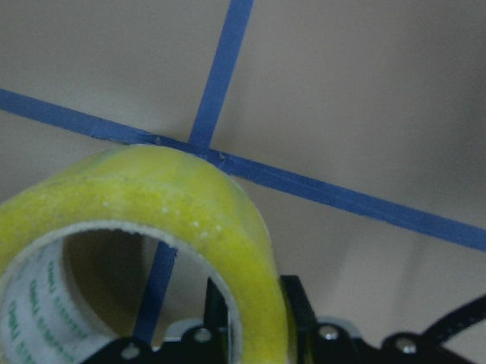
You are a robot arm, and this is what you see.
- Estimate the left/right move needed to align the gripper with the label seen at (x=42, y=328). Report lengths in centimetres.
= left by 7.9
